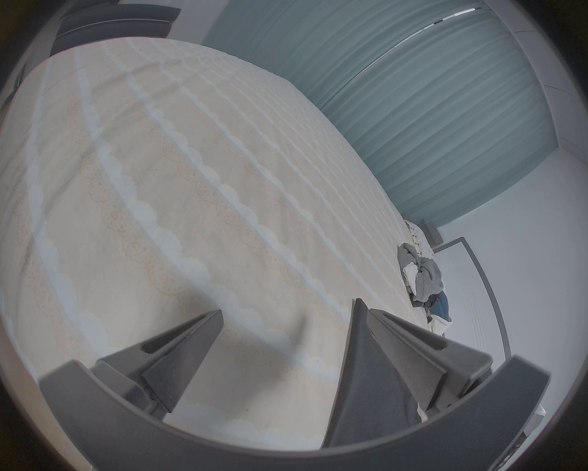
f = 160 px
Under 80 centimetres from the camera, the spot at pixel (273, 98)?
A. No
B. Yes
B.
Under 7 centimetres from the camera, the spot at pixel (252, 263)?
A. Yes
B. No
B.
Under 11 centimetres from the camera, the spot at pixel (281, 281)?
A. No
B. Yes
A.
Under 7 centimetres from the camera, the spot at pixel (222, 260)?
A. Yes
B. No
B.
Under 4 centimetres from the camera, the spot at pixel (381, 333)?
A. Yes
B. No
B.
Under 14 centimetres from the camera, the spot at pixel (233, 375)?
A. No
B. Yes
B.
